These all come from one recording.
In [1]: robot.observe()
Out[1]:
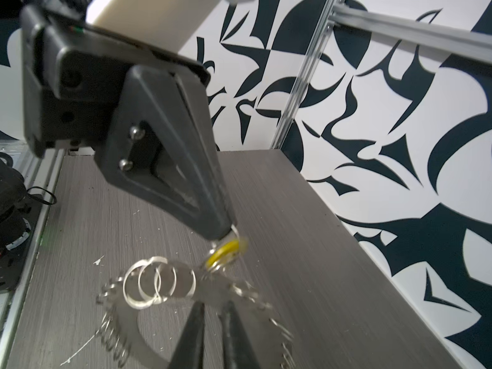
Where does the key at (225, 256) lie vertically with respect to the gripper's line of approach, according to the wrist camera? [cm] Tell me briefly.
Moving 1.2 cm up aligns it.
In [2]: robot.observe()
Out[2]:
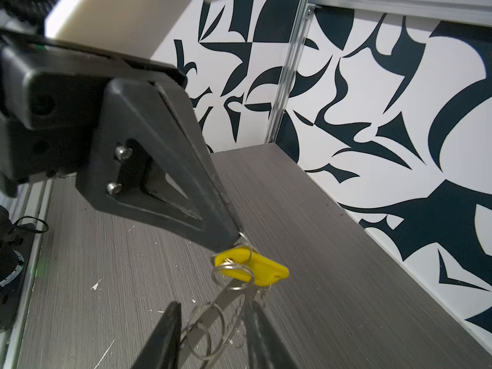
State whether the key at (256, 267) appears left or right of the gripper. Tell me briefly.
Going by the photo, right.
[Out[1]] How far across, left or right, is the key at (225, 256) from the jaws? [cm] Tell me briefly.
For the key at (225, 256): 0.6 cm right.
